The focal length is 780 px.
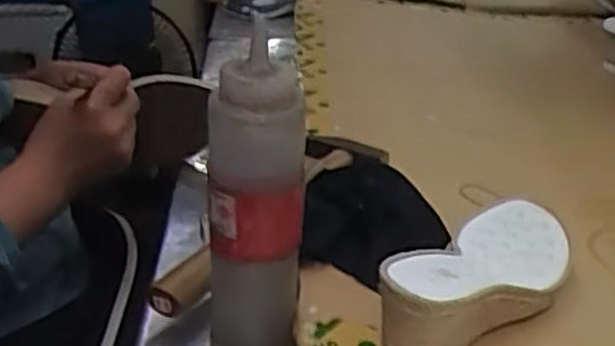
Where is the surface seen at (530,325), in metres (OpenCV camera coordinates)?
(0.156, 0.107, 0.550)

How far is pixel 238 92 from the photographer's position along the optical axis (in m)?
0.44

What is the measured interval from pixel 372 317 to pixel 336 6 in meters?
0.83

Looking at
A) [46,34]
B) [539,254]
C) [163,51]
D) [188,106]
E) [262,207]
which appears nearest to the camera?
[262,207]

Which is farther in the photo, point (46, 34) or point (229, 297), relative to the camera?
point (46, 34)

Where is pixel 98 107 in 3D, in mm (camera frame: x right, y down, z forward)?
(-172, -54, 637)

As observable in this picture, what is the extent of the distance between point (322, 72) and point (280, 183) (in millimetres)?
517

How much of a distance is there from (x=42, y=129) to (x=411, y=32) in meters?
0.73

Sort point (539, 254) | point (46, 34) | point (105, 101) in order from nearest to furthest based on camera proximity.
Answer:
point (539, 254)
point (105, 101)
point (46, 34)

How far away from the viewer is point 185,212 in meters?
0.68

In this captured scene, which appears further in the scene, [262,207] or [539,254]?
[539,254]

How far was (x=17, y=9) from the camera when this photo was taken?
1.33 meters

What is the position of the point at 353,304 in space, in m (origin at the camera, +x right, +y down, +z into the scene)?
(0.032, 0.092, 0.548)

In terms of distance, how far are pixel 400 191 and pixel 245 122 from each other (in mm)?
206

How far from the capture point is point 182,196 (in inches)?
27.86

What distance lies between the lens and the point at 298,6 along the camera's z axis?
1210 millimetres

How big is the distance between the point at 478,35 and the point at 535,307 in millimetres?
739

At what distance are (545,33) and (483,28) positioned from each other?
0.310 feet

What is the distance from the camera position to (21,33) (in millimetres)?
1338

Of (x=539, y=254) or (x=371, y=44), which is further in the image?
(x=371, y=44)

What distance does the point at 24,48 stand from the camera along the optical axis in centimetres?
133.2

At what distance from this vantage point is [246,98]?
440 millimetres

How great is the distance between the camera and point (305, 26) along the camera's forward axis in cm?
112.4
